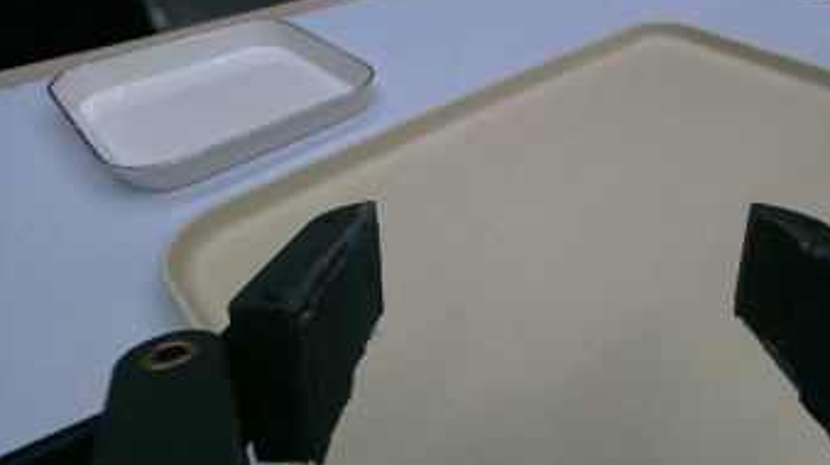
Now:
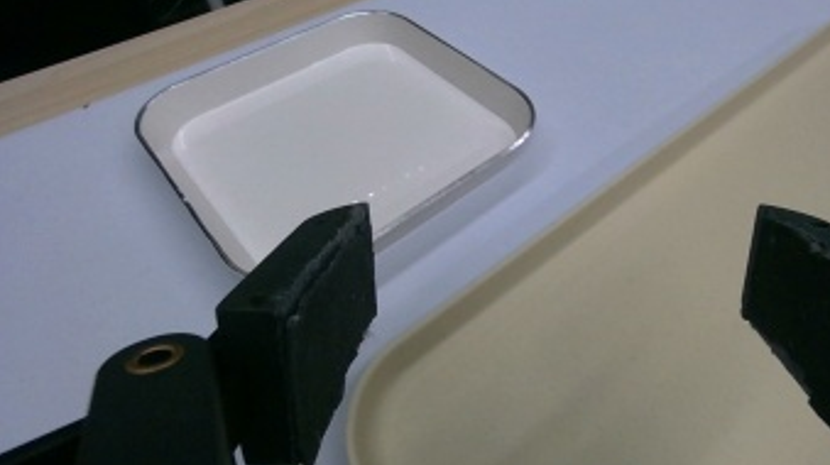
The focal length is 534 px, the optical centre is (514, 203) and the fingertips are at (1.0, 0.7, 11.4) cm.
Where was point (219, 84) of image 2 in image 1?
[127, 67]
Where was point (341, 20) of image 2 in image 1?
[239, 27]
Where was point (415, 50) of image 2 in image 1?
[297, 48]
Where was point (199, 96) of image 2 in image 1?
[108, 74]
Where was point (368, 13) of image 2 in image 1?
[263, 22]
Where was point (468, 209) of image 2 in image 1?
[311, 141]
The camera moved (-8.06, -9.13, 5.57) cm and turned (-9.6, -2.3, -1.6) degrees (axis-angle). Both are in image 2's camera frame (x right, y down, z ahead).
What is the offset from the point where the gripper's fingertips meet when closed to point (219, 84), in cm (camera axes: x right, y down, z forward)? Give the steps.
In image 1: (127, 67)
Lens distortion: small
Corrected for the turn = (127, 67) rotated by (9.6, 2.3, 1.6) degrees = (142, -39)
Disparity in y = -39 - 84 = -123 px
Pixels from centre = -39 - 203 = -242 px
Depth = (focal length · move down - pixels from centre · move ahead) / disparity = (534 · (-9.13) - (-242) · 5.57) / (-123) = (-4875.42 - (-1347.94)) / (-123) = -3527.48 / (-123) = 28.7 cm
Right of the camera ≈ -16.0 cm
Down from the camera ≈ -6.5 cm
Offset = (right, down, depth) - fingertips = (-16.0, -6.5, 28.7) - (1.0, 0.7, 11.4) = (-17.0, -7.2, 17.3) cm
If I closed now, would that point be between the fingertips? no
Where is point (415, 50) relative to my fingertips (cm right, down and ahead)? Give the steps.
In image 1: (297, 48)
Lens distortion: small
Corrected for the turn = (297, 48) rotated by (9.6, 2.3, 1.6) degrees = (314, -58)
Disparity in y = -58 - 50 = -108 px
Pixels from centre = -58 - 203 = -261 px
Depth = (focal length · move down - pixels from centre · move ahead) / disparity = (534 · (-9.13) - (-261) · 5.57) / (-108) = (-4875.42 - (-1453.77)) / (-108) = -3421.65 / (-108) = 31.7 cm
Right of the camera = (x - centre x) · depth / focal length = (415 - 514) · 31.7 / 534 = -5.9 cm
Down from the camera = (y - centre y) · depth / focal length = (50 - 203) · 31.7 / 534 = -9.1 cm
Offset = (right, down, depth) - fingertips = (-5.9, -9.1, 31.7) - (1.0, 0.7, 11.4) = (-6.9, -9.8, 20.3) cm
If I closed now, would that point be between the fingertips? no
